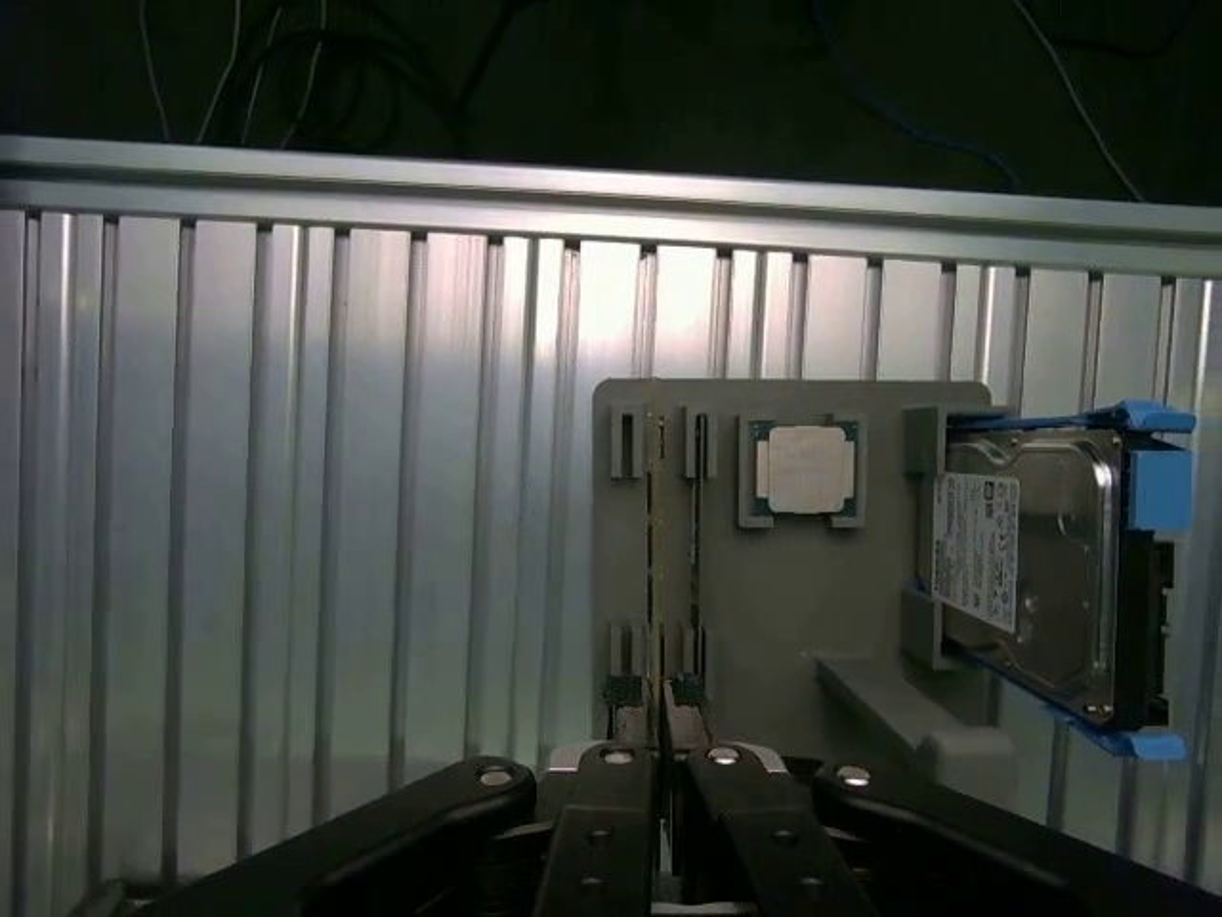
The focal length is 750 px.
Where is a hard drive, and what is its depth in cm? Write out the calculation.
Pixel: (1051, 587)
Opposite edges: (1048, 700), (1054, 431)
Size in the image = sqrt((1054 - 1048)^2 + (700 - 431)^2) = 269 px
Real size ≈ 10.1 cm
Distance from the camera = focal length * real size / size in the image = 750 * 10.1 / 269 = 28.2 cm
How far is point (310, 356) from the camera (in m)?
0.391
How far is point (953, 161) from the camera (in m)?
1.238
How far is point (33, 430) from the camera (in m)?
0.390
